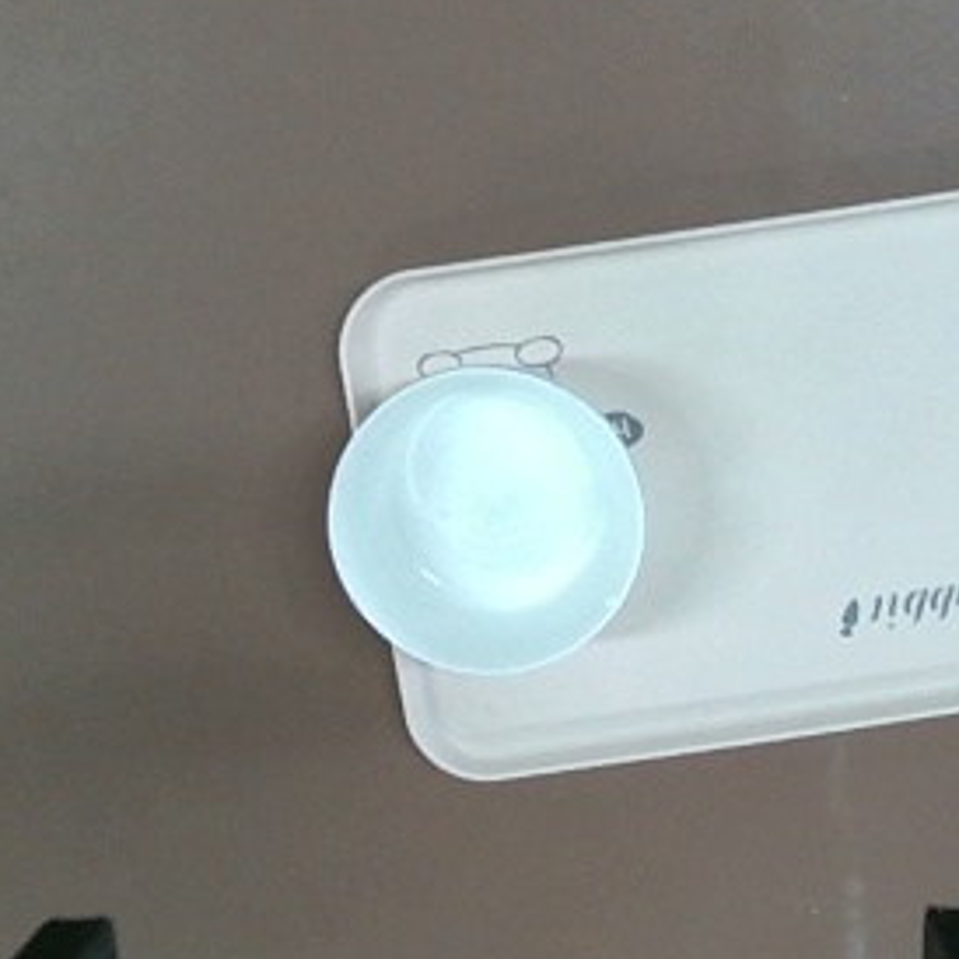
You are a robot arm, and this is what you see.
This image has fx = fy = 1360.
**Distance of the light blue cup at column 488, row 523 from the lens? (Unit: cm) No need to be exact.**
approximately 56cm

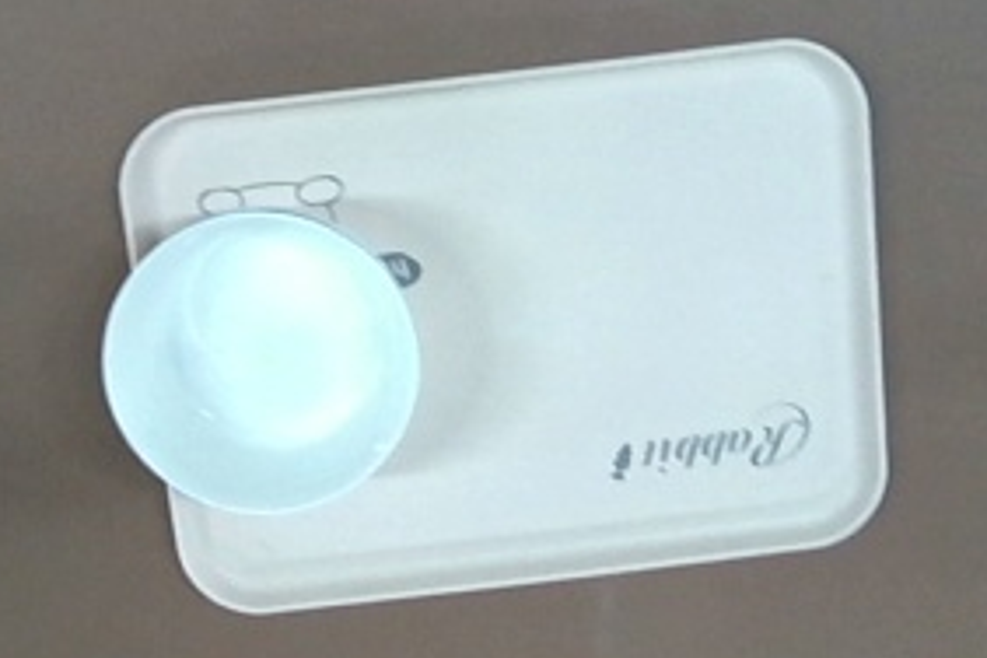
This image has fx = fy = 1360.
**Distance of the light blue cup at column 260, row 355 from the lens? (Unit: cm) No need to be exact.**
approximately 56cm

